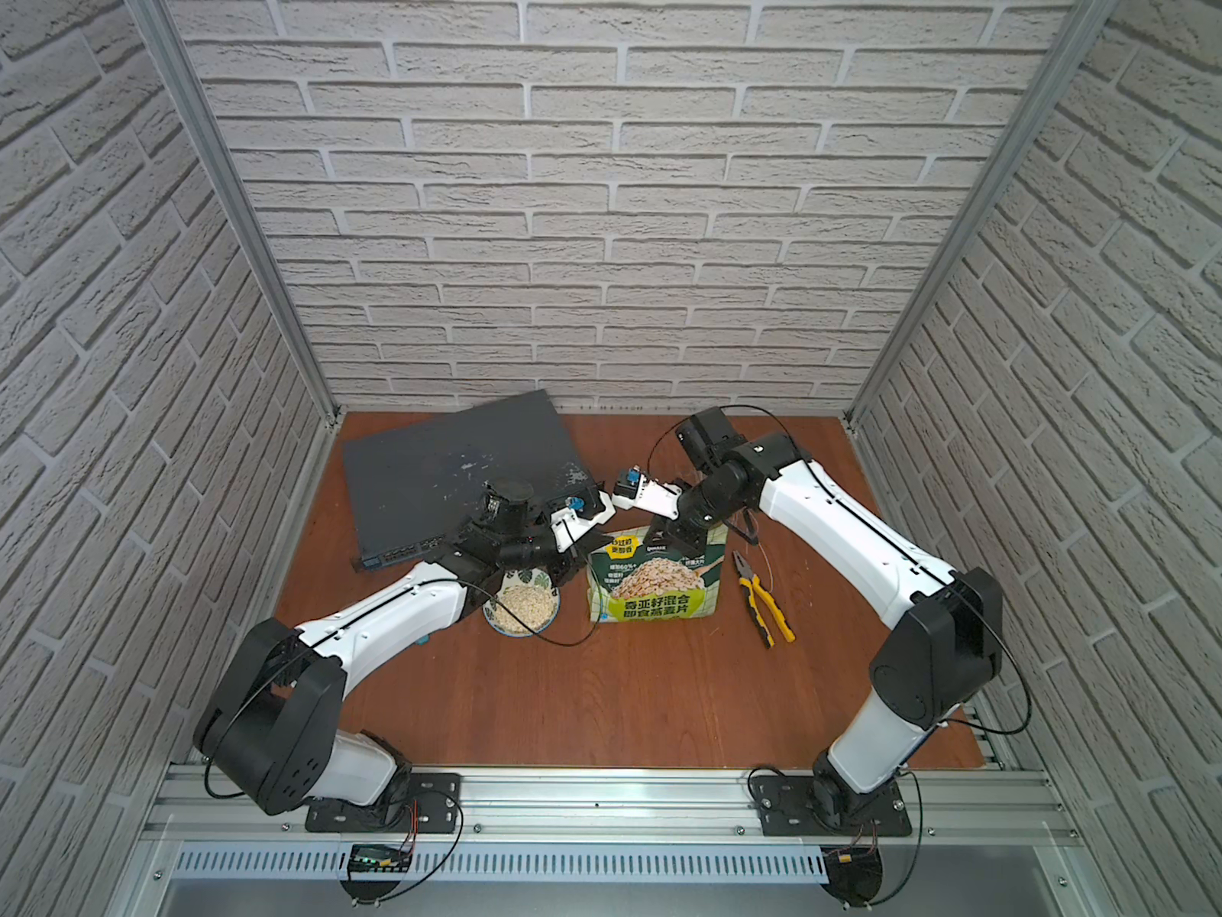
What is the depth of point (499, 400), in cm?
124.3
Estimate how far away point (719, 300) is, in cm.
105.9
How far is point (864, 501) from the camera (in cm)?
108.8
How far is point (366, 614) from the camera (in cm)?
51.6
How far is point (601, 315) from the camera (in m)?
1.08
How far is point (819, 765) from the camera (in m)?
0.68
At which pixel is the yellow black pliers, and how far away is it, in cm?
(751, 584), 95.4 cm
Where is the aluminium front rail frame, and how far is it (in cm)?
(667, 812), 77.1 cm
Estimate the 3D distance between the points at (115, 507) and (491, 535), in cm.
45.9
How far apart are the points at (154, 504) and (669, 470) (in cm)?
86.0
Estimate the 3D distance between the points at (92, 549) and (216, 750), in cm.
35.9
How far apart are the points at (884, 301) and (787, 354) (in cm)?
19.5
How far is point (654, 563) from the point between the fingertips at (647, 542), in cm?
4.5
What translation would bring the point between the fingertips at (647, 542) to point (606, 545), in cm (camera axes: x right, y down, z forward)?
-6.3, 0.1, -1.6
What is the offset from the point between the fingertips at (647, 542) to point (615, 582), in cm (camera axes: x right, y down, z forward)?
-4.7, 6.2, 1.5
